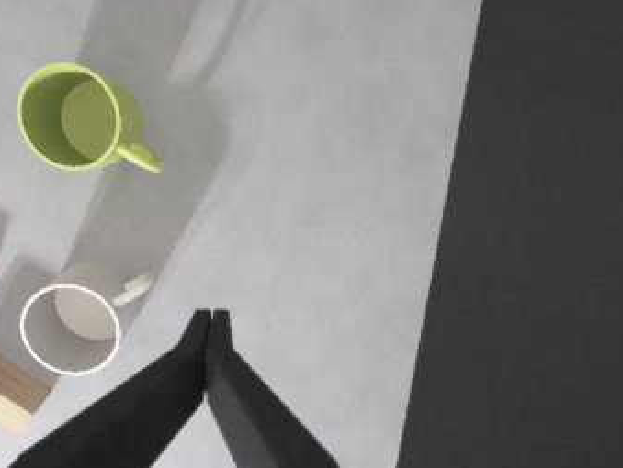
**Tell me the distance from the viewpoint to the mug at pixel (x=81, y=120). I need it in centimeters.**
42.7 centimeters

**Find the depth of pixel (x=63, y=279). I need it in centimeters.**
39.7 centimeters

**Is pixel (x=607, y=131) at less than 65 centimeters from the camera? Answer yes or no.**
No

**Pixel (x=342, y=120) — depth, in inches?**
18.4 inches

